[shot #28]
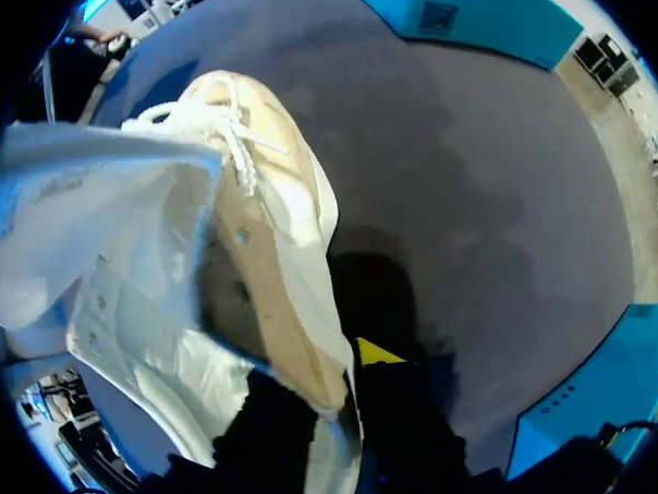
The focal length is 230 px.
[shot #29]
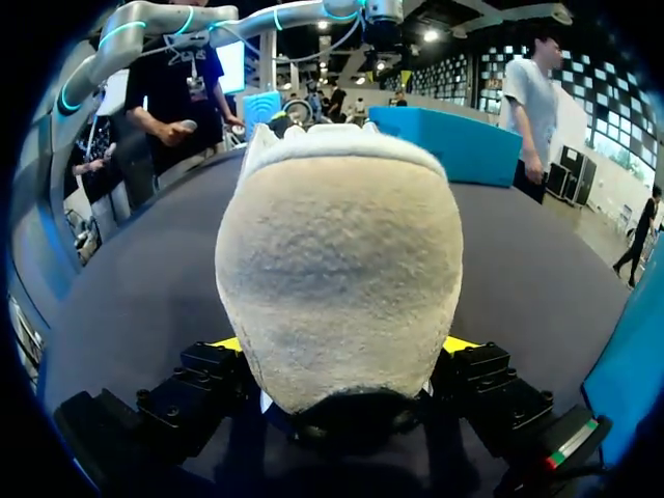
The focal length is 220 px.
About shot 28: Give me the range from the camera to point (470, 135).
It's 14.8 cm away.

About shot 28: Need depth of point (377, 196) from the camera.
Estimated at 15.0 cm.

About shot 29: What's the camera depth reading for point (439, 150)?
About 35.1 cm.

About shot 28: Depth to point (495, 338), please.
12.7 cm.

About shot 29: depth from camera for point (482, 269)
18.6 cm or so.

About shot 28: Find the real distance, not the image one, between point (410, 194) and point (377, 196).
Roughly 2.3 cm in a straight line.

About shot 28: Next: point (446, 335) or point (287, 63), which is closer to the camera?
It looks like point (446, 335) is nearer.

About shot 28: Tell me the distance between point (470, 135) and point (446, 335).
About 15.9 cm apart.

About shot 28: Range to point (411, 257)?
Depth: 14.3 cm.

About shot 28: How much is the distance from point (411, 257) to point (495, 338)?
roughly 9.3 cm

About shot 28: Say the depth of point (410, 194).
That's 14.8 cm.

